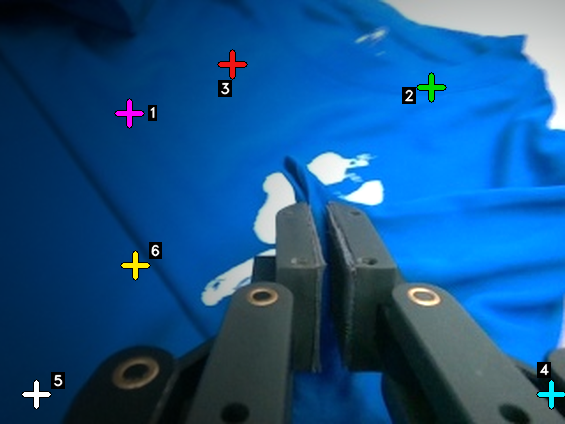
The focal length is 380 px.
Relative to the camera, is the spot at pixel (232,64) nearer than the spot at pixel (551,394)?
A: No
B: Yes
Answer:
A
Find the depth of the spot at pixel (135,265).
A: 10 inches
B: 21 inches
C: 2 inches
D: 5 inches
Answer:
D
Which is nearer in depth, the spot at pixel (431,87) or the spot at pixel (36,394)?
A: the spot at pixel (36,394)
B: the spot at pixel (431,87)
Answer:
A
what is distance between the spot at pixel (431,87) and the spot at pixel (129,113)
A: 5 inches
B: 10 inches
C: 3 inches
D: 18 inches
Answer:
A
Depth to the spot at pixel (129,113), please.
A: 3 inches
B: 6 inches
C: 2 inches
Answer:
B
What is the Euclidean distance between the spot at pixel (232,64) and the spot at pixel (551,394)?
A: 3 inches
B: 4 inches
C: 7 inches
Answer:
C
